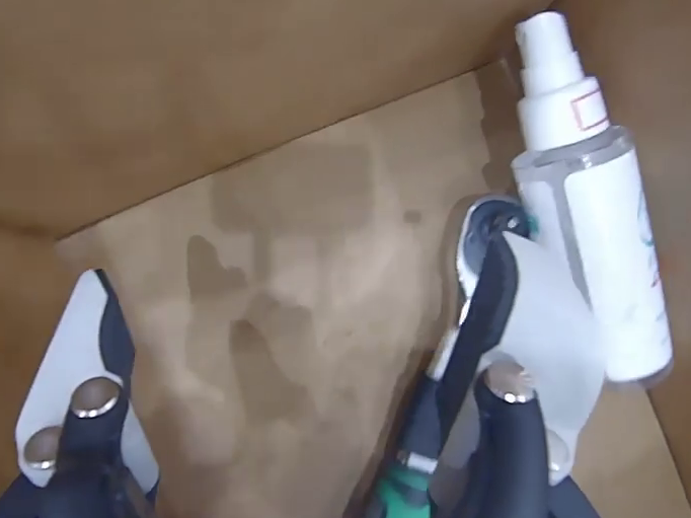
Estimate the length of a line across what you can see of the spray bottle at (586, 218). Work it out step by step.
Actual size ≈ 13.1 cm
Endpoints: (543, 13), (621, 383)
Apparent size = √((621 - 543)² + (383 - 13)²) = 378 px
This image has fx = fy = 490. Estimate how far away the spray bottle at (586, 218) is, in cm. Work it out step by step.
Distance = focal length · actual size / apparent size = 490 · 13.1 / 378 = 17.0 cm
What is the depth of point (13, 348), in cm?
16.3
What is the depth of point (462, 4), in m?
0.145
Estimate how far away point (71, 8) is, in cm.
8.5
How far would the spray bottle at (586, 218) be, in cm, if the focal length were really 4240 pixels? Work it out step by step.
Distance = focal length · actual size / apparent size = 4240 · 13.1 / 378 = 146.9 cm
